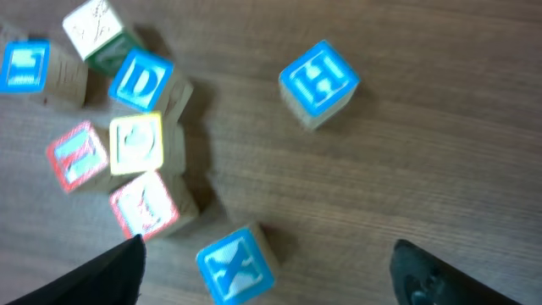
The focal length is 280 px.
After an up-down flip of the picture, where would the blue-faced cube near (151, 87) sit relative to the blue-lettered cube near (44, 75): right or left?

right

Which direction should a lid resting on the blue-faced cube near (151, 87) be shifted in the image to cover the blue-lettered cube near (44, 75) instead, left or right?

left

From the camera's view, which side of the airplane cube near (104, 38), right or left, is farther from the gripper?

left

